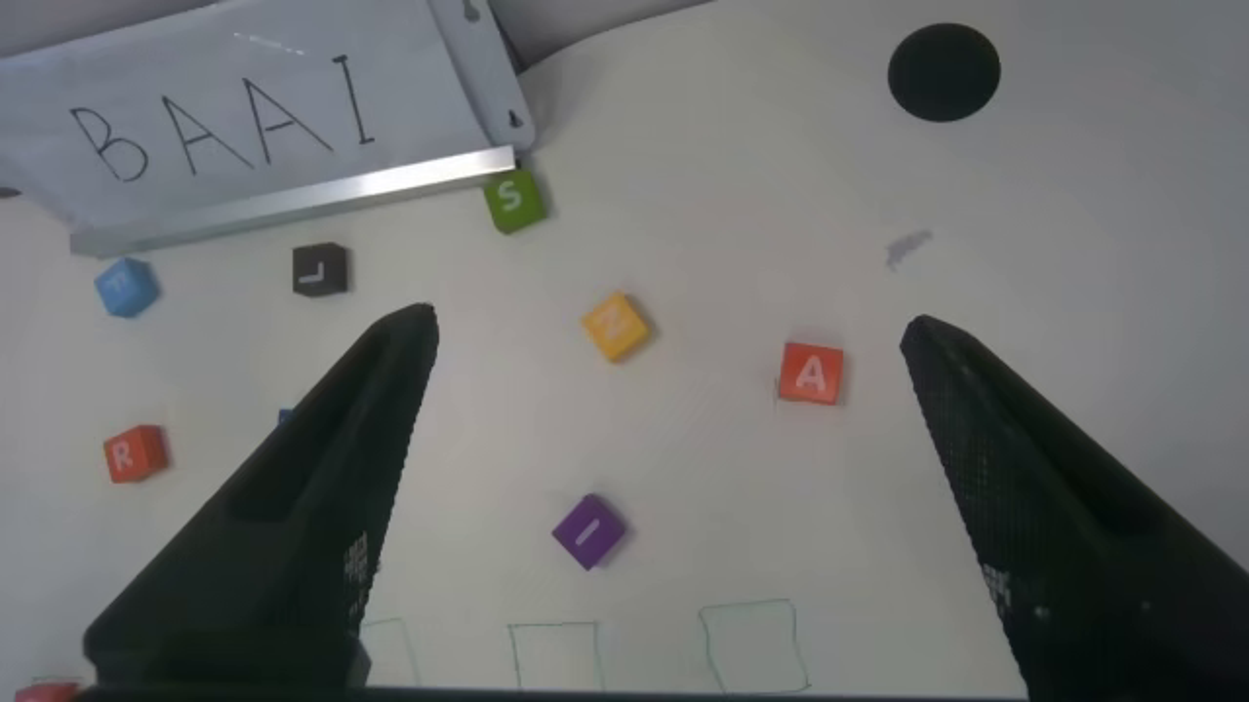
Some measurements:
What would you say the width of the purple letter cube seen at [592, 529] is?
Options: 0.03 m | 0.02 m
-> 0.03 m
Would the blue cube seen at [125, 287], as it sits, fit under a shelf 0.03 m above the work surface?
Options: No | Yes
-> Yes
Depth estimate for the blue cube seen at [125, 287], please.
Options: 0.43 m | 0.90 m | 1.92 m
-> 0.43 m
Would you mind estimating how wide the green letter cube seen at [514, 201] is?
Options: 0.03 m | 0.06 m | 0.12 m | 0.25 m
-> 0.03 m
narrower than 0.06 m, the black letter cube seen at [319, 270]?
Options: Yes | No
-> Yes
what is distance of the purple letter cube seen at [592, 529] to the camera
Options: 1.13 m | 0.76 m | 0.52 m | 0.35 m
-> 0.35 m
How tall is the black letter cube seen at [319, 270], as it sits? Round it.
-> 0.02 m
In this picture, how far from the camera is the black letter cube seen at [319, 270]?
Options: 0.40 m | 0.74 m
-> 0.40 m
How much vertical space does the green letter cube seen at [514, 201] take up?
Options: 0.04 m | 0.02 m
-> 0.02 m
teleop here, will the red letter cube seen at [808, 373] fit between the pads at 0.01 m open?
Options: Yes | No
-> No
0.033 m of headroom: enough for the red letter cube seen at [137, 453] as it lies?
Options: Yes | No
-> Yes
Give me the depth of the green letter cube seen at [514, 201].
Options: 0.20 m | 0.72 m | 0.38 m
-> 0.38 m
